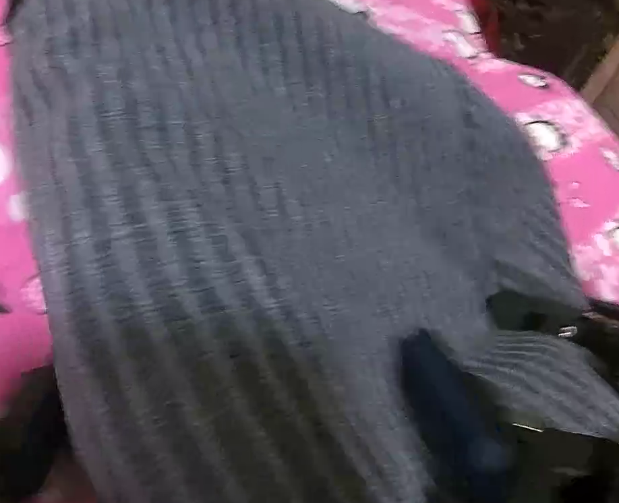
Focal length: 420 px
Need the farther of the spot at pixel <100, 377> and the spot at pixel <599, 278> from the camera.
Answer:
spot at pixel <599, 278>
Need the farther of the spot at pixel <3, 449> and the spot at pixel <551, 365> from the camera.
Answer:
spot at pixel <551, 365>
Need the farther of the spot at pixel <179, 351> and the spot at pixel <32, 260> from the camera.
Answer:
spot at pixel <32, 260>
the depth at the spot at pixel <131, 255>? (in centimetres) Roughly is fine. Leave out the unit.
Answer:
9
